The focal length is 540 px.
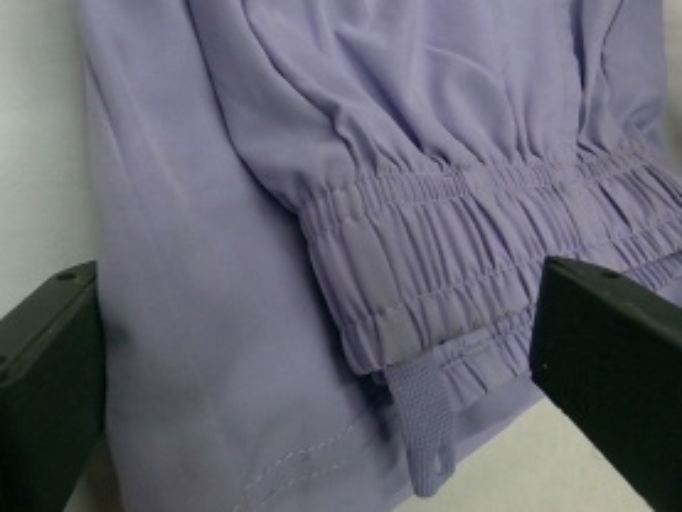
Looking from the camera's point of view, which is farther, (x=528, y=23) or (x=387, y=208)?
(x=528, y=23)

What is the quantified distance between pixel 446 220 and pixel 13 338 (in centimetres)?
9.0

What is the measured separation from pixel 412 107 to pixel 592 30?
9.4 cm

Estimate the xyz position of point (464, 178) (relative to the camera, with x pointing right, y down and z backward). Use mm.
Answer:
(29, -19, -131)

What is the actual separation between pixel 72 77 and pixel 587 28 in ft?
0.54

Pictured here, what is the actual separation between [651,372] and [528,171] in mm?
83

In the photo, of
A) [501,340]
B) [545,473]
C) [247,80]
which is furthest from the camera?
[545,473]

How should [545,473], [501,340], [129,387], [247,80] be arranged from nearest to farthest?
[129,387] → [247,80] → [501,340] → [545,473]

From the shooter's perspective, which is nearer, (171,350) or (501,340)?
(171,350)

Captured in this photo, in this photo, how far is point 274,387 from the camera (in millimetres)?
92

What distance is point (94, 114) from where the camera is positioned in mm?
86

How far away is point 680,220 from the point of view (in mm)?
166

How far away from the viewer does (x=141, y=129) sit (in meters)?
0.09

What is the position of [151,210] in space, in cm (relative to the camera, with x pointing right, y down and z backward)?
(-2.9, -0.7, -7.9)

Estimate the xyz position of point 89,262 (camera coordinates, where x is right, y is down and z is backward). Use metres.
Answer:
(-0.049, 0.001, -0.100)

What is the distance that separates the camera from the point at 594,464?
18.4cm

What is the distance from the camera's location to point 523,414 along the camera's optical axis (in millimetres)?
168

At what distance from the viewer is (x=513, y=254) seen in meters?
0.13

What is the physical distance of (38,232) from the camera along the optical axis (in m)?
0.10

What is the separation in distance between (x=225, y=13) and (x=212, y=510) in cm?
8.8

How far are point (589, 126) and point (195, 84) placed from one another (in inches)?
5.06

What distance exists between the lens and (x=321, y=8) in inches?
4.73

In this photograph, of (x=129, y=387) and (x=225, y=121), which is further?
(x=225, y=121)
